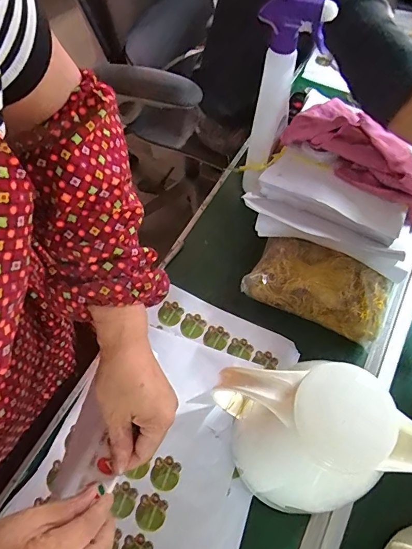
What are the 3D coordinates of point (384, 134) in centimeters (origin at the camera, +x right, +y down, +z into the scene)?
(22.3, -17.4, 50.8)

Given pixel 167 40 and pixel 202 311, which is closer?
pixel 202 311

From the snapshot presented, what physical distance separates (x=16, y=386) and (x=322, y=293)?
0.369 meters

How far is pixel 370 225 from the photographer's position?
475mm

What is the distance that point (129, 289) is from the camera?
0.350 m

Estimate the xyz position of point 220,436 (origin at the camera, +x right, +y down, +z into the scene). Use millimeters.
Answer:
(18, 200, 490)

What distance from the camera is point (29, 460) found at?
0.489 meters

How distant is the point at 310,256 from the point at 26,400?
0.374 metres

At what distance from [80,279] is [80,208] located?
0.198 feet

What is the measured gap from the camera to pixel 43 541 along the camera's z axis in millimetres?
294

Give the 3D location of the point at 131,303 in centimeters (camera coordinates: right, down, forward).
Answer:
(-6.7, 2.6, 36.4)

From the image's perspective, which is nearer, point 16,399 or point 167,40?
point 16,399

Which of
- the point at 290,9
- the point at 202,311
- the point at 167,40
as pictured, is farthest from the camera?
the point at 167,40

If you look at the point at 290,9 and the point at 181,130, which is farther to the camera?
the point at 181,130

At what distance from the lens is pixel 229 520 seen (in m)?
0.450

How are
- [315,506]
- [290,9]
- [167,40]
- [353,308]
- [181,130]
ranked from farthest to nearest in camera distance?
[167,40], [181,130], [353,308], [290,9], [315,506]

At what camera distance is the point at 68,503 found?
33.8 centimetres

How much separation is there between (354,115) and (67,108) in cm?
36.8

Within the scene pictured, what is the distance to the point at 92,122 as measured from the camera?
1.063 feet

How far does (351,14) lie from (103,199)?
357mm

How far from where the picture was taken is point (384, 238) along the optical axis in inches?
18.87

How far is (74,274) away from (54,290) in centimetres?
2.2

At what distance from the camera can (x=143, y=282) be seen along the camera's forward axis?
360 mm
